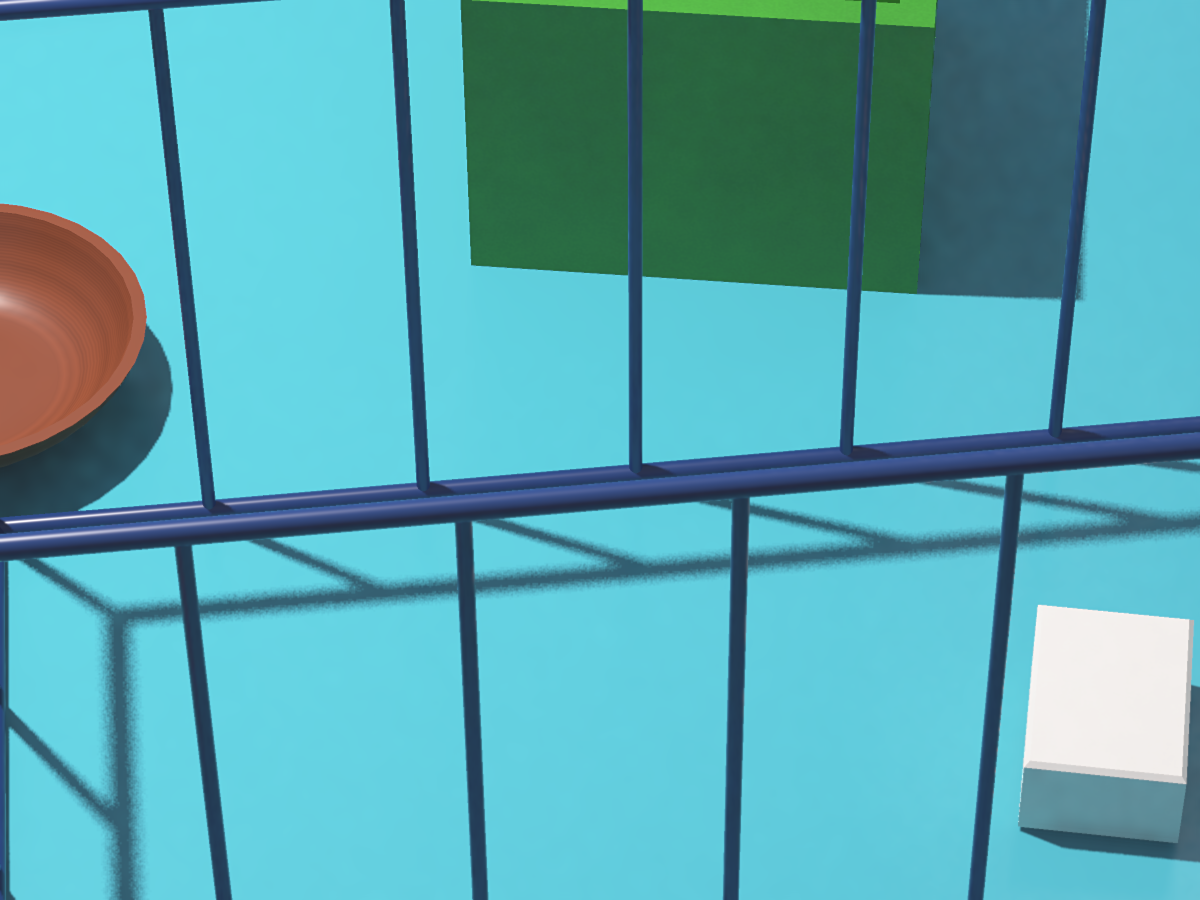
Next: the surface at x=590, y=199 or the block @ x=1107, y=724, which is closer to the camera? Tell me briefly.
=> The block @ x=1107, y=724.
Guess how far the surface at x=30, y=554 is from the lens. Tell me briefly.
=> About 0.636 m from the camera.
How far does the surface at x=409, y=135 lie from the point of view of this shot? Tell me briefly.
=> Around 0.776 m.
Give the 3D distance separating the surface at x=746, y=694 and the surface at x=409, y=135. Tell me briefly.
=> Somewhere around 0.137 m.
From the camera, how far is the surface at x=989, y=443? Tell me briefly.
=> Approximately 0.854 m.
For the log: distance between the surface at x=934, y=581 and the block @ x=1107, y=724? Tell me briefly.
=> About 0.070 m.
